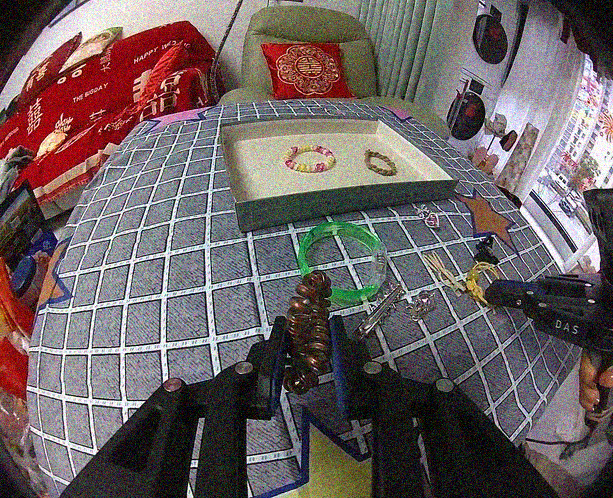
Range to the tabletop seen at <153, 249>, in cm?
About 18.5cm from the camera.
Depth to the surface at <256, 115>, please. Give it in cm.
About 40.0cm from the camera.
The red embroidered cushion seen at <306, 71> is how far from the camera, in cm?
The red embroidered cushion seen at <306, 71> sits about 83.1cm away.
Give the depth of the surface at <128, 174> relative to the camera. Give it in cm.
26.0cm or so.
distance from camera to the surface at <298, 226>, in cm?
Approximately 21.8cm.
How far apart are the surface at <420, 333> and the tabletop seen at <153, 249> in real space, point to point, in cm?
24.3cm
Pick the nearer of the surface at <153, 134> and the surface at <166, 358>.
The surface at <166, 358> sits closer.
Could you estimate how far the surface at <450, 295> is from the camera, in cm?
About 18.9cm from the camera.
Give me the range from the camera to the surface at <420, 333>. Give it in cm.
Its depth is about 16.5cm.
